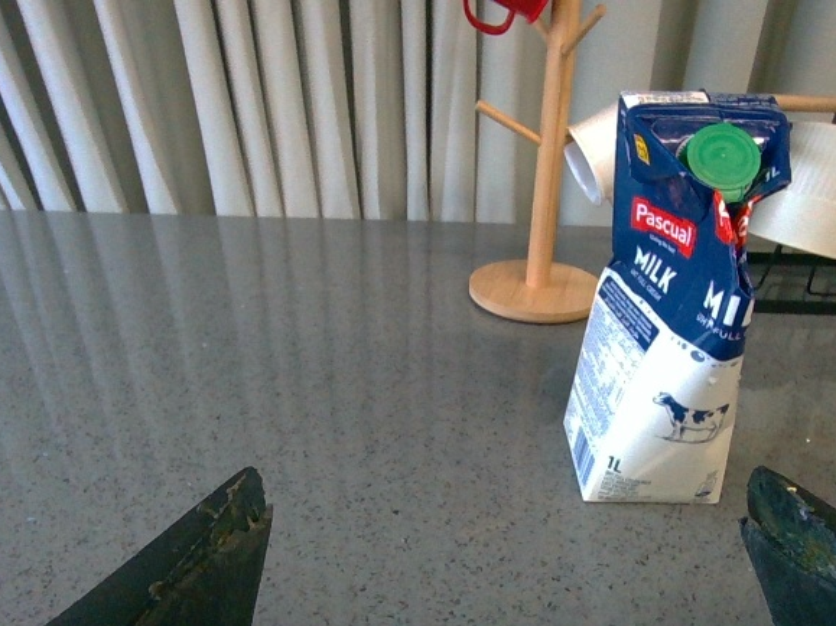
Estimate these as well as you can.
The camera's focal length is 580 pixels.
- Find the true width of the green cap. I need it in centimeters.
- 2.9 cm
